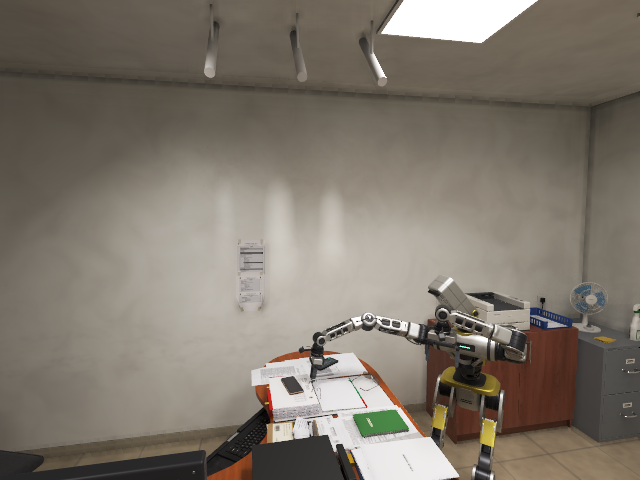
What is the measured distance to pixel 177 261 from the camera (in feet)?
8.021

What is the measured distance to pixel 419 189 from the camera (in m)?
2.749

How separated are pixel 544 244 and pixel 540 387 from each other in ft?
3.953

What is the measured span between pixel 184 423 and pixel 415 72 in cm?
297.7

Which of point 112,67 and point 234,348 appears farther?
point 234,348

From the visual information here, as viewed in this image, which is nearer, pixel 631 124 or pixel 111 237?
pixel 111 237

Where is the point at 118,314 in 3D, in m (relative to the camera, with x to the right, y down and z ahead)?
(-1.419, 0.525, 2.398)

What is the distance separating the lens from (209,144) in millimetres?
2426

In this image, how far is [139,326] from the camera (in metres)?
2.430

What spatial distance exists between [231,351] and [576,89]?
3.266 meters

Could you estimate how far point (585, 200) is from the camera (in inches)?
120.22

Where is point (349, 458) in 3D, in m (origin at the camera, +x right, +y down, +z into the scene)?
(0.111, 0.820, 1.278)

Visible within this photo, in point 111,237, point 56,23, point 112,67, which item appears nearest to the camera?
point 56,23

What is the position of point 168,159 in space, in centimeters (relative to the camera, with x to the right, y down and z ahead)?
(-106.1, -56.4, 238.3)

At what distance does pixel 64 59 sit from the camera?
2006mm

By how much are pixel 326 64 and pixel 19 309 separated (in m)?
2.578

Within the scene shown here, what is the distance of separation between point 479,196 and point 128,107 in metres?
2.745

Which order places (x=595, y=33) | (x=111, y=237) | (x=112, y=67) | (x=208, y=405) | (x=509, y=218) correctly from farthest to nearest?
(x=509, y=218) > (x=208, y=405) > (x=111, y=237) > (x=112, y=67) > (x=595, y=33)

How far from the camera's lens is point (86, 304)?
92.70 inches

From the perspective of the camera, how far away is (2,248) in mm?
2236

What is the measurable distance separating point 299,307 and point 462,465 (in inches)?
60.05

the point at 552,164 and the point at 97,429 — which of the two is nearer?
the point at 97,429

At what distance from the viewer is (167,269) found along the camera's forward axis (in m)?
2.436
